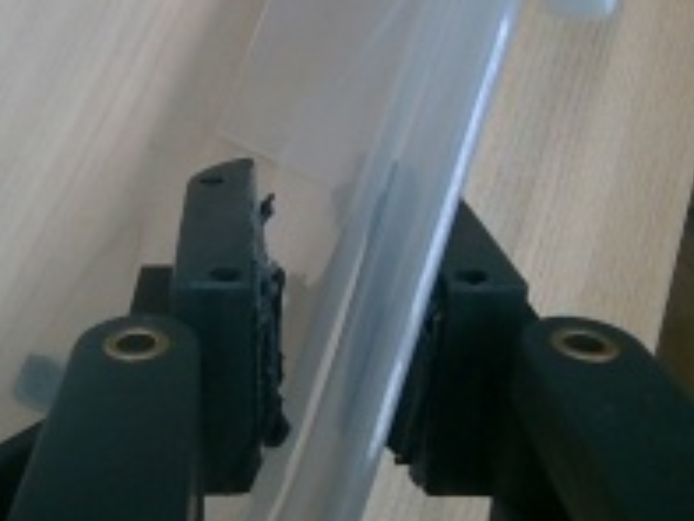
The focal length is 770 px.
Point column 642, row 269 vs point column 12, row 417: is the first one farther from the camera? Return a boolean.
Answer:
true
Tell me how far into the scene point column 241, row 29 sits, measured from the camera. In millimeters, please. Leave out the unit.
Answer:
178
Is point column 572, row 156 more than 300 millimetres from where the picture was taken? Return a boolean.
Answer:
false
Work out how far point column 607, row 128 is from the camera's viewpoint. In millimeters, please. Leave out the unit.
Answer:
203
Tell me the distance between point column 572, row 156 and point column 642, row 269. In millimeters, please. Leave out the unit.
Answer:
33
